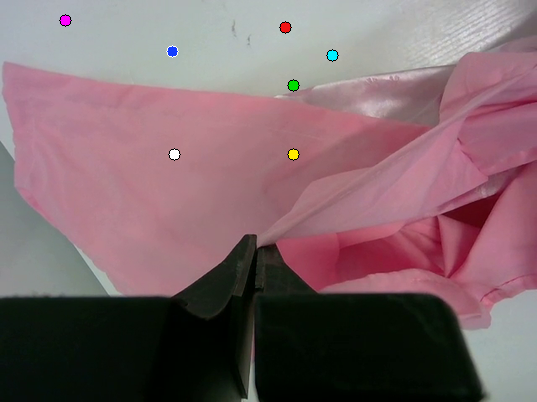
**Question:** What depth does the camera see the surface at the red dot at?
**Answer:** 10.6 inches

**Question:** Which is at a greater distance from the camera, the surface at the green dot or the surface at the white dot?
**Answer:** The surface at the white dot

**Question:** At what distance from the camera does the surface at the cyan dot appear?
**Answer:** 10.4 inches

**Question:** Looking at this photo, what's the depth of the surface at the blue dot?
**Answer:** 12.3 inches

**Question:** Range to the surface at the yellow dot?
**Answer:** 11.7 inches

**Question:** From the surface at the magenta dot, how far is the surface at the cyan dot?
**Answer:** 11.3 inches

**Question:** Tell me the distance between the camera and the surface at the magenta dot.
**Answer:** 13.5 inches

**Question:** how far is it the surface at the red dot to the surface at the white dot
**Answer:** 6.6 inches

